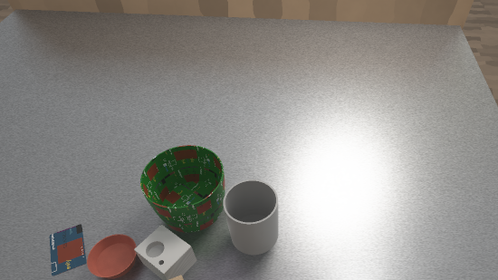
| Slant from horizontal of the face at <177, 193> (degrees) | 2° |
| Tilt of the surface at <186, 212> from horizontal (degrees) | 87° |
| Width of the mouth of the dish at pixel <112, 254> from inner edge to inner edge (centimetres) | 7cm |
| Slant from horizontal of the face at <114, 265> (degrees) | 0° |
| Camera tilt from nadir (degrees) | 46° |
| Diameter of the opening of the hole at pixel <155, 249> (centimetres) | 3cm |
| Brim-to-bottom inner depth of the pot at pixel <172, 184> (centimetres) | 9cm |
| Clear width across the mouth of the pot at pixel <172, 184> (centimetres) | 13cm |
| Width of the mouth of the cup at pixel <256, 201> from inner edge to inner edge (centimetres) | 8cm |
